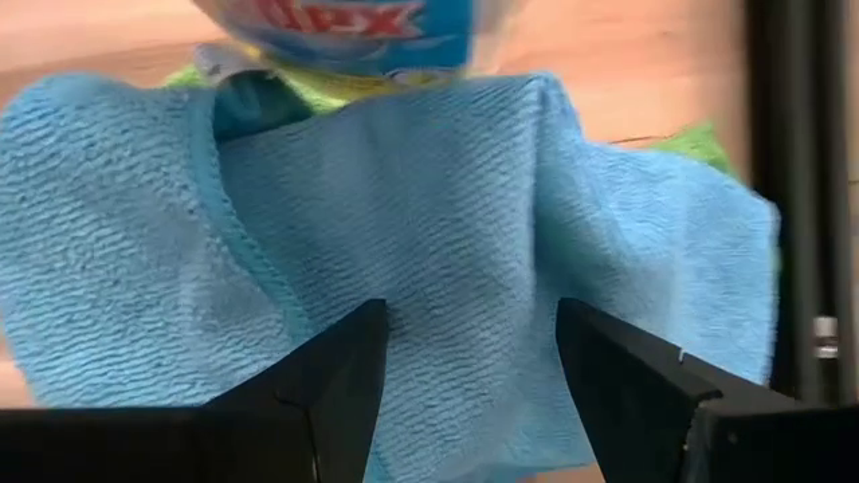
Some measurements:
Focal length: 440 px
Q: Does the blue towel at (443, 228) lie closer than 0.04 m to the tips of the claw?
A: Yes.
